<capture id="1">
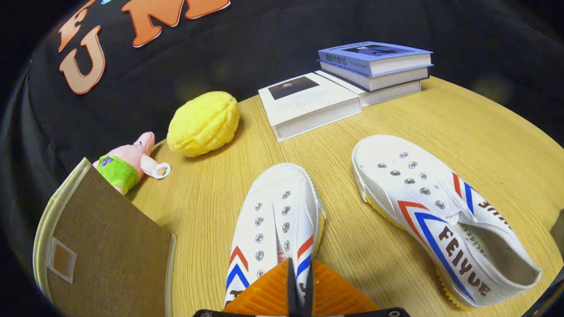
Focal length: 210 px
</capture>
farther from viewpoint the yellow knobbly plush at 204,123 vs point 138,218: the yellow knobbly plush at 204,123
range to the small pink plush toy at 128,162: 0.382 m
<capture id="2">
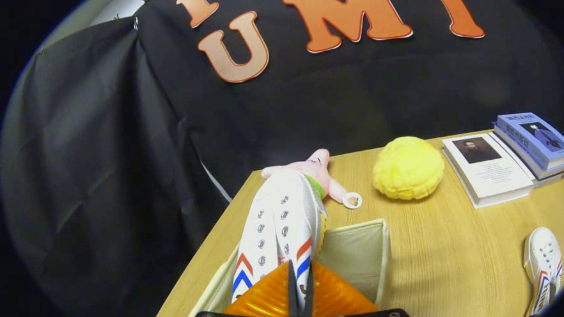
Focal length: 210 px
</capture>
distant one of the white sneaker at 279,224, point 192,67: point 192,67
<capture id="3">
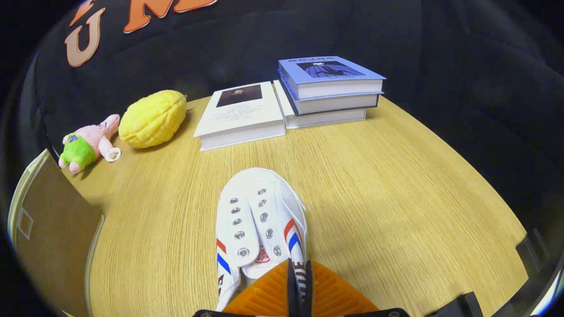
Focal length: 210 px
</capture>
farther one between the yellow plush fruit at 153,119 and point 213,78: point 213,78
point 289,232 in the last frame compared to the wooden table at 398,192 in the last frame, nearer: point 289,232 in the last frame
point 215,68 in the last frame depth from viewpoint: 0.639 m
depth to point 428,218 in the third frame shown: 0.195 m
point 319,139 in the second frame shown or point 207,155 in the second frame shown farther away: point 207,155 in the second frame shown
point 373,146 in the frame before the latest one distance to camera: 0.715 m
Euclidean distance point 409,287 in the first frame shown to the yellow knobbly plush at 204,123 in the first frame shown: 0.383 m
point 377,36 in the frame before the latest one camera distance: 0.497 m
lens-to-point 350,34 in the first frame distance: 0.601 m
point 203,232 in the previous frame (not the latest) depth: 0.908 m
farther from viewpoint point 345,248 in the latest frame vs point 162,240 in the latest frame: point 162,240 in the latest frame
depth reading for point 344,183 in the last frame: 0.258 m
